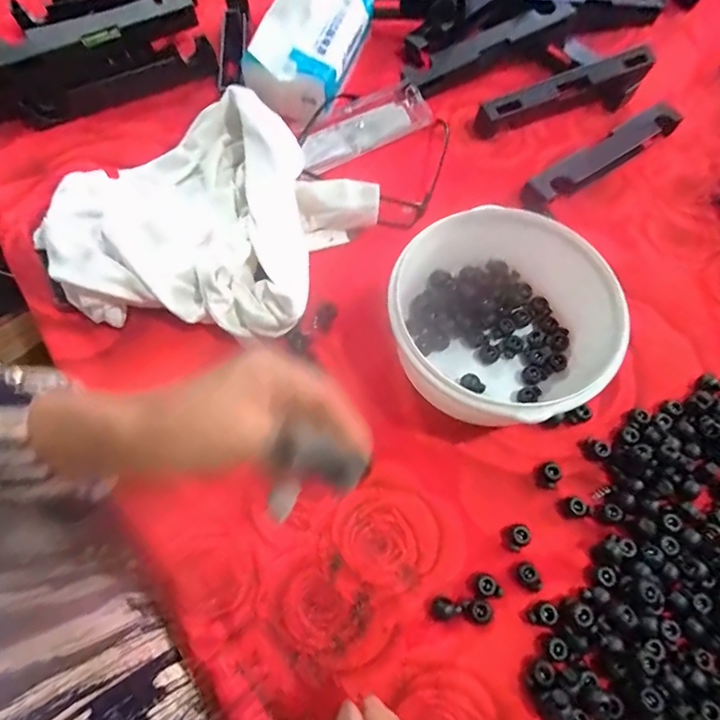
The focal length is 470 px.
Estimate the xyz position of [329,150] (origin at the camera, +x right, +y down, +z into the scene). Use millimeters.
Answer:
(-30, -208, 471)

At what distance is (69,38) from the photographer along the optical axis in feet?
1.540

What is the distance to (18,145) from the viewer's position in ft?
1.555

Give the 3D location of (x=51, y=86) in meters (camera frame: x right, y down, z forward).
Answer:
(-0.293, -0.260, 0.449)

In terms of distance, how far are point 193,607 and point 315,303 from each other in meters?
0.240

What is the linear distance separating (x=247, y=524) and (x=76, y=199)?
297 millimetres

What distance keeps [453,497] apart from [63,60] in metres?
0.537

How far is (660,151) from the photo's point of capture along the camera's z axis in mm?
480

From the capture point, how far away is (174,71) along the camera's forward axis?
50.1 centimetres

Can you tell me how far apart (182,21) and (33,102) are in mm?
171

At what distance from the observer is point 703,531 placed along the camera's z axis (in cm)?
33.2

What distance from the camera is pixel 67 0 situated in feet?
1.680

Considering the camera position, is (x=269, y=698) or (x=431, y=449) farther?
(x=431, y=449)

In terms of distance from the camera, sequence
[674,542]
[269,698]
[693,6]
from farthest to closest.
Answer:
[693,6]
[674,542]
[269,698]

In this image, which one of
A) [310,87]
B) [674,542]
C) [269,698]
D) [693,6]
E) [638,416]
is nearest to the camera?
[269,698]

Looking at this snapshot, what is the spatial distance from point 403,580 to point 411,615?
0.022 meters

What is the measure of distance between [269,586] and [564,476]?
22.9cm

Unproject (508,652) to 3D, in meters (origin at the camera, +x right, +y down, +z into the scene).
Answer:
(0.096, 0.190, 0.307)

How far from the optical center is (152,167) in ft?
1.465

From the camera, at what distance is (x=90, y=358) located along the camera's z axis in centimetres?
37.6

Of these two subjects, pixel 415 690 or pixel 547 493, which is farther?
pixel 547 493

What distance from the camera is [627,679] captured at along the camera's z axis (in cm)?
29.0

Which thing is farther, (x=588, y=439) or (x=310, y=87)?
(x=310, y=87)
